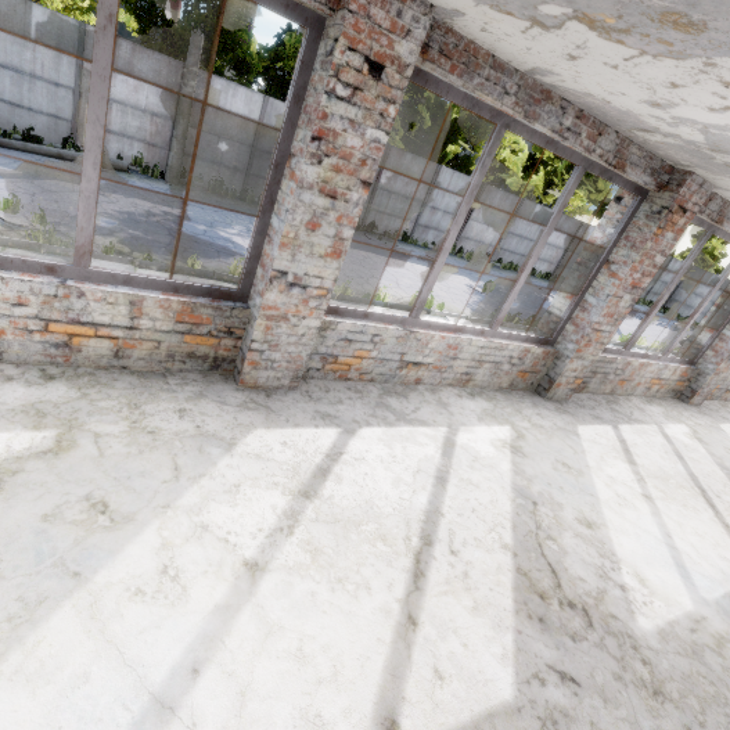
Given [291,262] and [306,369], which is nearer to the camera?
[291,262]

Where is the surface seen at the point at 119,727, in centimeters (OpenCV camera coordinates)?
(-97, 142, 174)

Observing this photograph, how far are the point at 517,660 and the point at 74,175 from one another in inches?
573

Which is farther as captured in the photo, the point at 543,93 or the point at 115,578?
the point at 543,93

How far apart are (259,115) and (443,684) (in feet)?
58.8

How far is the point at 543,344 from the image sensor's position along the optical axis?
631 centimetres

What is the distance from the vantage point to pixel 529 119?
402 centimetres

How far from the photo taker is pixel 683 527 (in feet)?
15.9

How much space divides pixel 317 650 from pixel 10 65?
17540mm

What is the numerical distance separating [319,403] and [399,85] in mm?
2711

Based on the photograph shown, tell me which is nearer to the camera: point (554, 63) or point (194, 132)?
point (554, 63)

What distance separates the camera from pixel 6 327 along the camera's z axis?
2969mm

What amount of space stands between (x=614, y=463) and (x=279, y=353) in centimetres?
424

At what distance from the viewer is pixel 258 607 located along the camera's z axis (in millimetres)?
2358

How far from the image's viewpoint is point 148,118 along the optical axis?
14.4 meters

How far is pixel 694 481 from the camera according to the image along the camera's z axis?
19.6 feet

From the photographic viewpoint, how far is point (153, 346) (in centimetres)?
356

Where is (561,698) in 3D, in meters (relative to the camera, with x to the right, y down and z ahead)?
(1.08, 1.84, 2.63)

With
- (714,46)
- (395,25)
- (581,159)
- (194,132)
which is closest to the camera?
(714,46)

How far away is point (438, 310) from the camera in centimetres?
1251

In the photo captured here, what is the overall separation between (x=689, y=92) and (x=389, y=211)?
18.8 m

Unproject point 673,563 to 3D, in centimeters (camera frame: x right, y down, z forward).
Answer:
(271, 174, 421)

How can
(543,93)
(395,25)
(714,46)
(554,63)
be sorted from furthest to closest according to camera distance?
(543,93)
(554,63)
(395,25)
(714,46)
